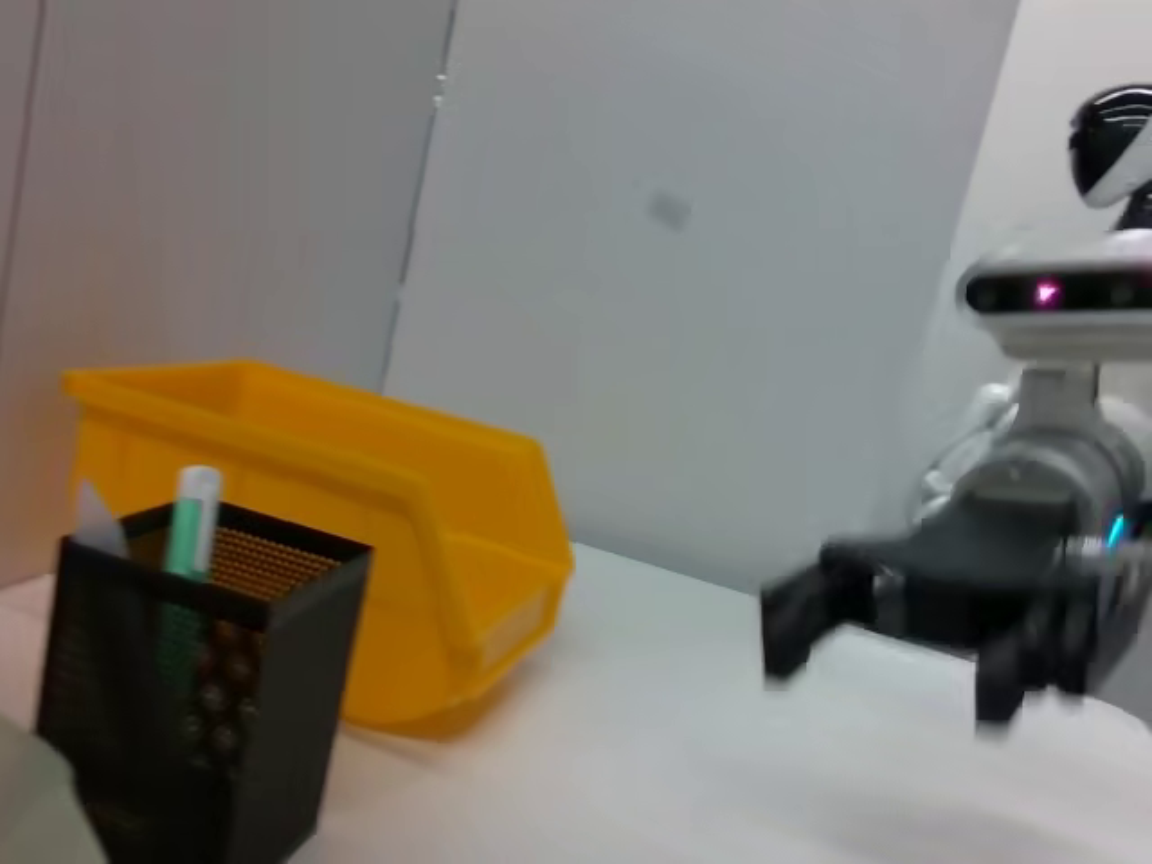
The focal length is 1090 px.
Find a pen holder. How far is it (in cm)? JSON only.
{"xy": [189, 693], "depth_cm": 32.5}
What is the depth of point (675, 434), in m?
0.860
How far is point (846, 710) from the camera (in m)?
0.633
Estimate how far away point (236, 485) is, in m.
0.481
